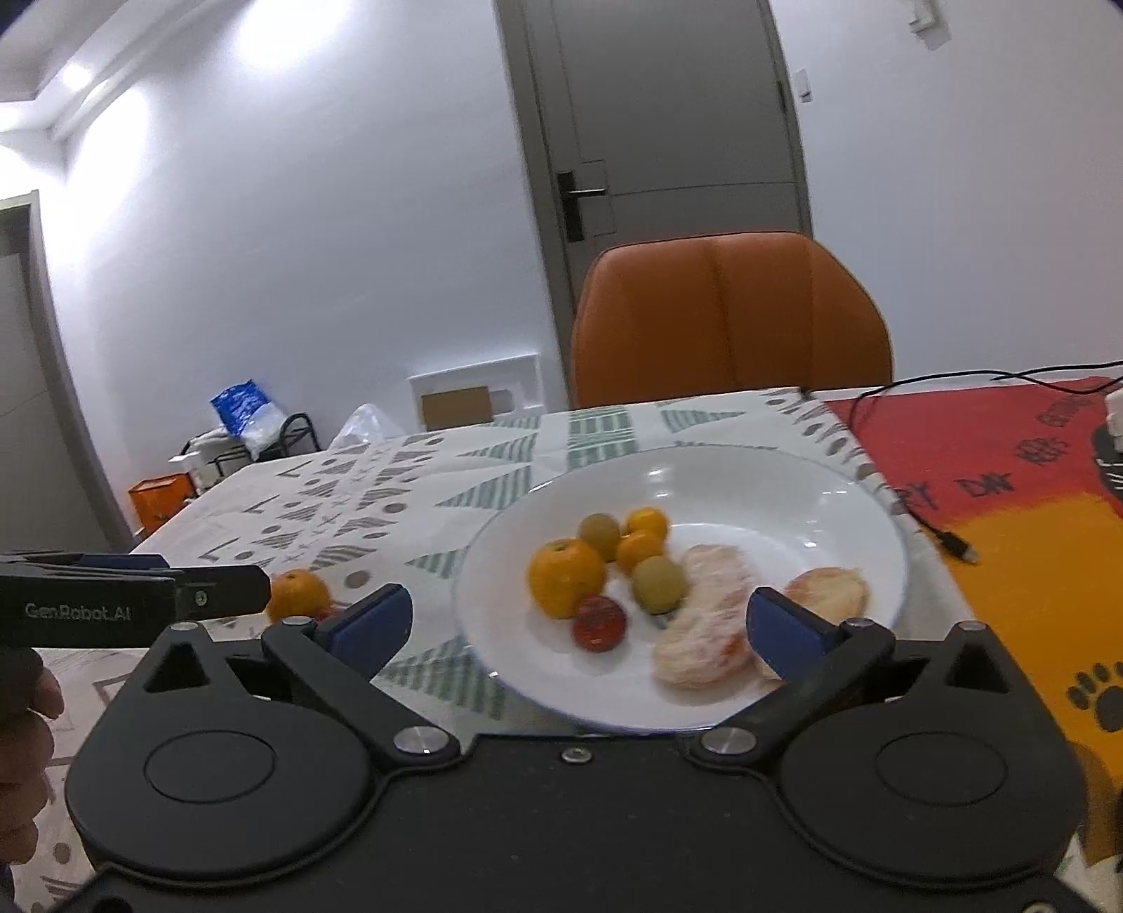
**If I'm looking through this camera, how far away is the white plate near (808, 492)? (in cm) A rough figure will do.**
~26cm

**The small red fruit near (599, 624) — how wide is it in reality? (in cm) A rough figure will do.**
~2cm

**how far away is the small red fruit near (599, 624) from the camera in this shot
(in cm) A rough figure will do.**
~22cm

